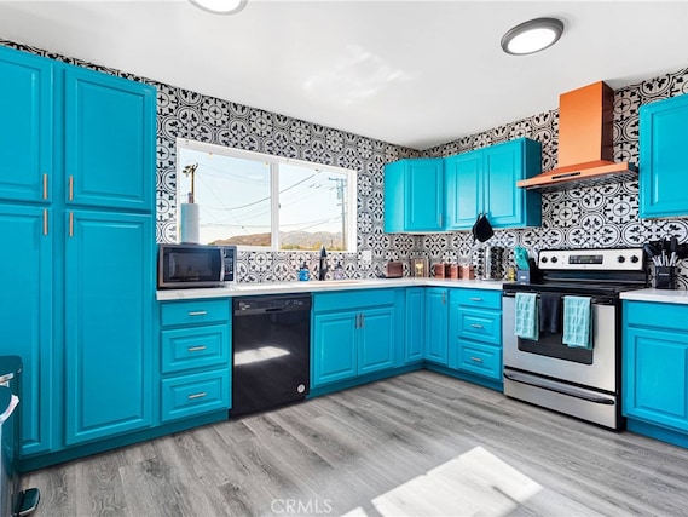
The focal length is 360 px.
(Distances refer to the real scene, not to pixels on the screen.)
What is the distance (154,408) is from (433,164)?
3.38m

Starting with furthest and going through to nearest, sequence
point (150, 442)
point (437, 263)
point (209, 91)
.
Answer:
point (437, 263)
point (209, 91)
point (150, 442)

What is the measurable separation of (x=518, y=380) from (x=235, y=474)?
2.20 metres

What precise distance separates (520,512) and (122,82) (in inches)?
117

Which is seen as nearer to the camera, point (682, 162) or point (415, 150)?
point (682, 162)

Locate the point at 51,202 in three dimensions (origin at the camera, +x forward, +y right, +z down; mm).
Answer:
(1877, -1531, -291)

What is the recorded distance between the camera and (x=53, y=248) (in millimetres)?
1879

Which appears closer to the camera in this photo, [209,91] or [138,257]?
[138,257]

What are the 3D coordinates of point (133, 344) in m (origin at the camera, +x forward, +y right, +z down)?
(2.11, -1.23, 0.50)

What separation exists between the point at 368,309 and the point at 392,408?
2.81 feet

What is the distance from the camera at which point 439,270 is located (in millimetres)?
4189

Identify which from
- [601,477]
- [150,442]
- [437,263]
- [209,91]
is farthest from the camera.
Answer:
[437,263]

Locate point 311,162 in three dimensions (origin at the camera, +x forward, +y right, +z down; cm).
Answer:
(364, -33, -96)

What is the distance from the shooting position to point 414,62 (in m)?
2.46

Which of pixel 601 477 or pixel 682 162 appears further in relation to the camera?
pixel 682 162

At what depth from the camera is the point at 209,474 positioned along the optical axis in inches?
73.8

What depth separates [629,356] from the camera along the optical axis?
2.39 metres

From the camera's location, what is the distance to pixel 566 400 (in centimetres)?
262

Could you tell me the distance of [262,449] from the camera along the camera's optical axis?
6.95 feet

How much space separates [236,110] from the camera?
3.14 metres

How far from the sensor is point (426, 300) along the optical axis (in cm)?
365

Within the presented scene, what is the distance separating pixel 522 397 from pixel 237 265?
2562mm

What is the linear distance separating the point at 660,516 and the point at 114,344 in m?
2.77
